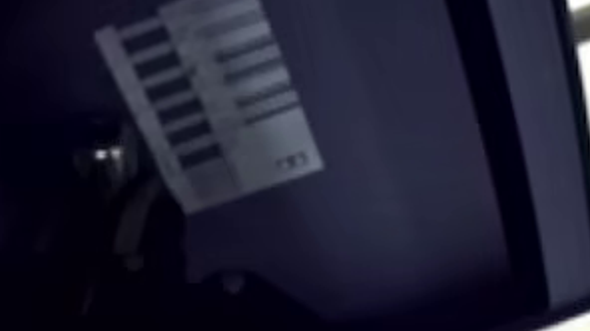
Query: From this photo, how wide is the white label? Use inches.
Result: 1.4 inches
